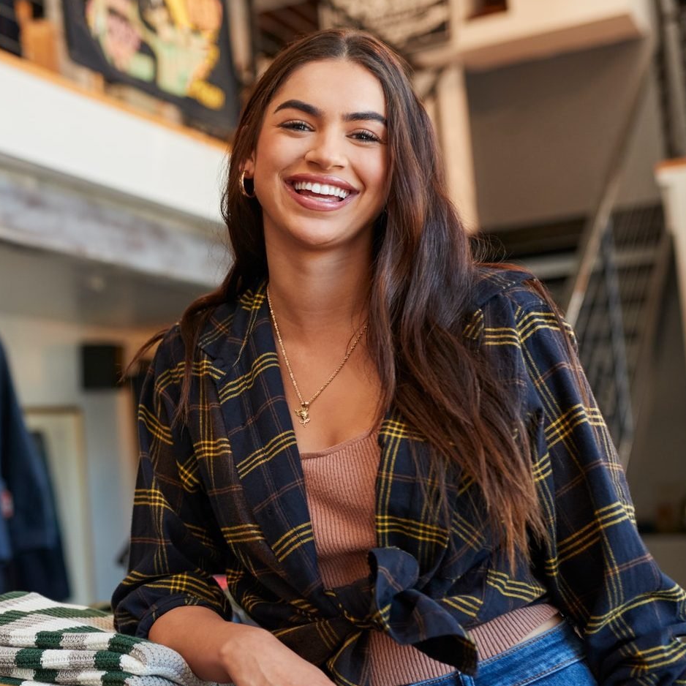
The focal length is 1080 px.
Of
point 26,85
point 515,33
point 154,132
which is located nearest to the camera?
point 26,85

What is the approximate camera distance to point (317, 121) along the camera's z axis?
1.37 metres

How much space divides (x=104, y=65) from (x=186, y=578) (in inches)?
132

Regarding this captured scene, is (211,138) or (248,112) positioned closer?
(248,112)

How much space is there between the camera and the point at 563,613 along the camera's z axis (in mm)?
1308

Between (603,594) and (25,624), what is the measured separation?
2.18 ft

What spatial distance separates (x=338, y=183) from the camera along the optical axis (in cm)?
136

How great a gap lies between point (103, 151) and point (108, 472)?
13.6 feet

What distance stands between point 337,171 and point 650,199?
6725mm

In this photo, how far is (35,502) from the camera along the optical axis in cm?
442

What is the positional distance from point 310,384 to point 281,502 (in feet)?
0.65

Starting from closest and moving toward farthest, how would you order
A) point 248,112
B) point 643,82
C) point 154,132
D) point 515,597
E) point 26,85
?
point 515,597 → point 248,112 → point 26,85 → point 154,132 → point 643,82

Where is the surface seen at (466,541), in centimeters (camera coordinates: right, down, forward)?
(14, 22, 121)

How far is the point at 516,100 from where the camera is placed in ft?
27.3

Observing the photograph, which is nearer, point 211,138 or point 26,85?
point 26,85

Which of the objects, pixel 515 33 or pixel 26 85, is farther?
pixel 515 33

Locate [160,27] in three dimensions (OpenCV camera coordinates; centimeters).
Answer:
(-80, -138, 472)

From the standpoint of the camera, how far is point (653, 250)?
7.17 metres

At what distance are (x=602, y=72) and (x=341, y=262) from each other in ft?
23.8

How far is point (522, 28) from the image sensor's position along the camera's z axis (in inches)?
304

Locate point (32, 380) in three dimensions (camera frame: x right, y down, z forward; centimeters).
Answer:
(-215, 26, 749)

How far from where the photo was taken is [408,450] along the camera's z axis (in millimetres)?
1238

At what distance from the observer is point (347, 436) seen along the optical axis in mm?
1323
